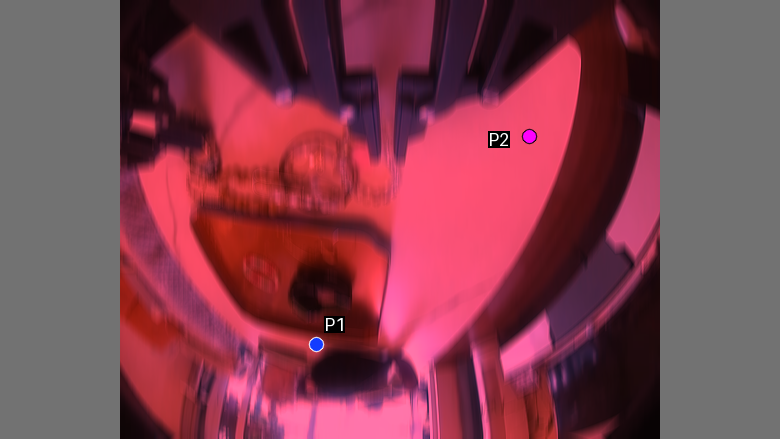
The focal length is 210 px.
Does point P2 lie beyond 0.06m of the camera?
Yes

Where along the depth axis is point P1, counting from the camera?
About 0.365m from the camera.

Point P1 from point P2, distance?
Somewhere around 0.504m.

